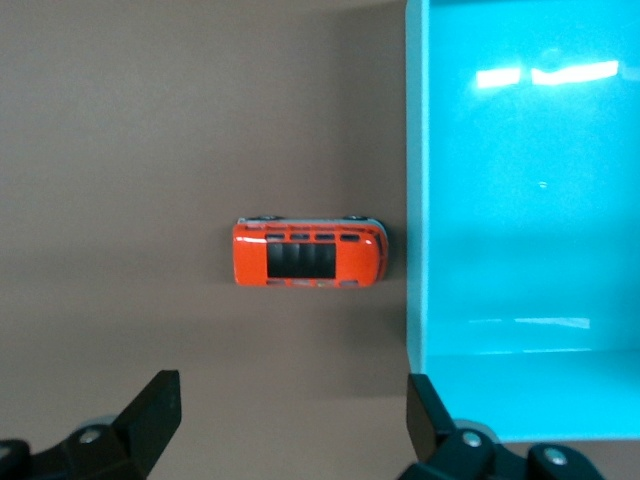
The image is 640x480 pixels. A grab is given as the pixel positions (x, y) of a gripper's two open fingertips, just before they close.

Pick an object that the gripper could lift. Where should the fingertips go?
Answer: [[312, 206], [312, 288]]

